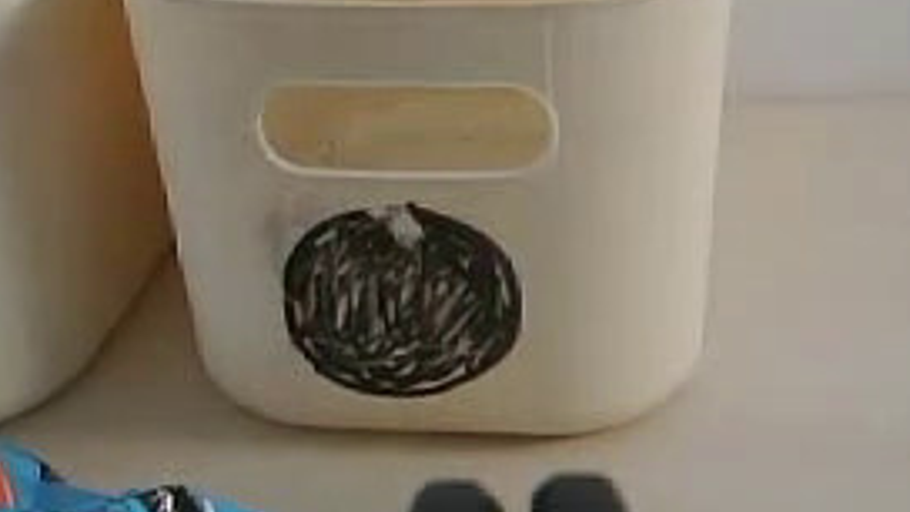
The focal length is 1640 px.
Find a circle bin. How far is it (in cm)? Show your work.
Position in the image: (536, 168)
Endpoints: (148, 103), (720, 103)
Size in pixels = 720 − 148 = 572 px
Actual size ≈ 15.7 cm
Distance from the camera = focal length × actual size / size in pixels = 1640 × 15.7 / 572 = 45.0 cm
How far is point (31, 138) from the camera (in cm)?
47.2
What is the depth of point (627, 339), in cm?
47.3
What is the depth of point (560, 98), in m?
0.423
